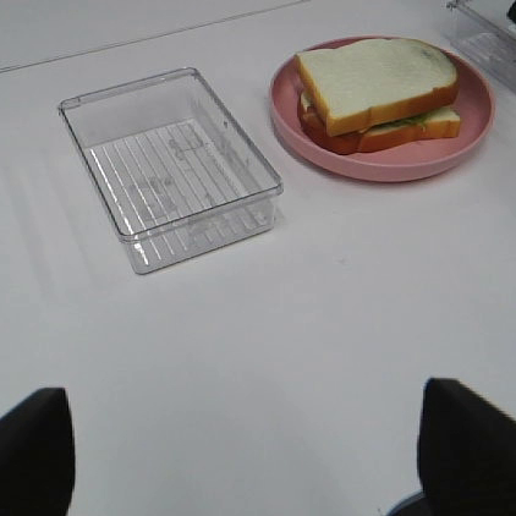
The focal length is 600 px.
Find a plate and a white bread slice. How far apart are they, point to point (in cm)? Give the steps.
Plate: pixel (420, 159), depth ≈ 54.9 cm
White bread slice: pixel (368, 82), depth ≈ 54.5 cm
Difference in the image plane ≈ 8.3 cm
Depth difference = 54.9 − 54.5 = 0.4 cm
Straight-line distance = √(difference in the image plane² + depth difference²) = √(8.3² + 0.4²) = 8.3 cm
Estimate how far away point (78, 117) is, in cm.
55.3
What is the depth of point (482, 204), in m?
0.517
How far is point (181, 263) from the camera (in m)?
0.478
